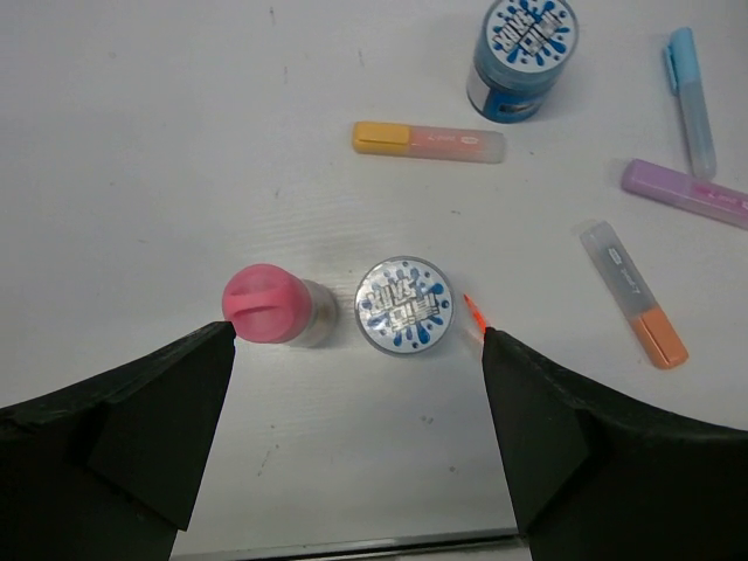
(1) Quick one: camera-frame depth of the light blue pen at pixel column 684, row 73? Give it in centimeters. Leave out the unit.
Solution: 34.6
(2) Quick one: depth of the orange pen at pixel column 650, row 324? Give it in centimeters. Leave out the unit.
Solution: 33.0
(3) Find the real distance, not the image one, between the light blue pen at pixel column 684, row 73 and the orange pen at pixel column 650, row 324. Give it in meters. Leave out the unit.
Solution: 0.194
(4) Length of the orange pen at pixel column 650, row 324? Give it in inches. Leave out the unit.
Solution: 4.6
